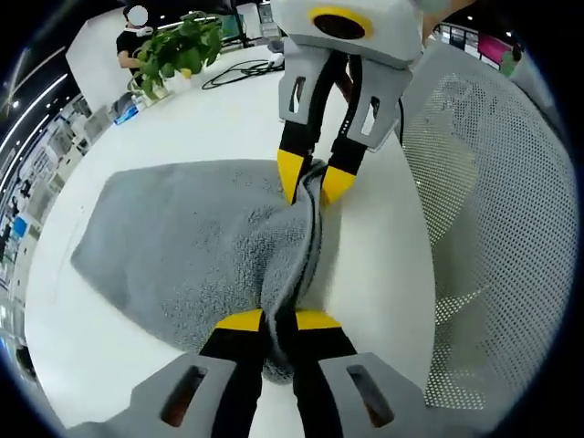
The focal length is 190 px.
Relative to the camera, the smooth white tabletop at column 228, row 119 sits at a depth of 28.3 cm.
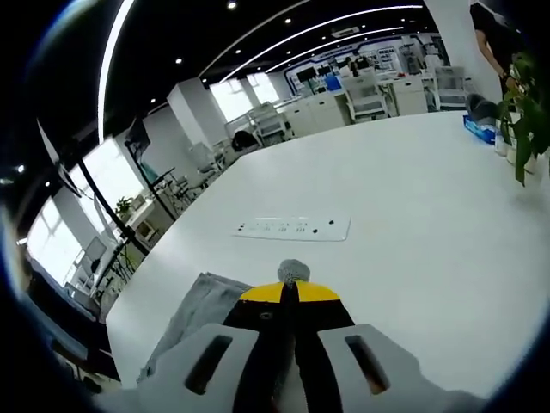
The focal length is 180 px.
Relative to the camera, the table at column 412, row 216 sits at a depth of 24.4 cm.
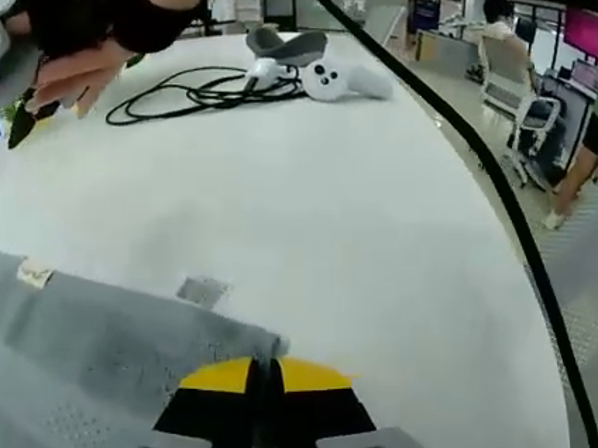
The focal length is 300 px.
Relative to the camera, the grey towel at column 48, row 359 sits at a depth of 10.2 cm.
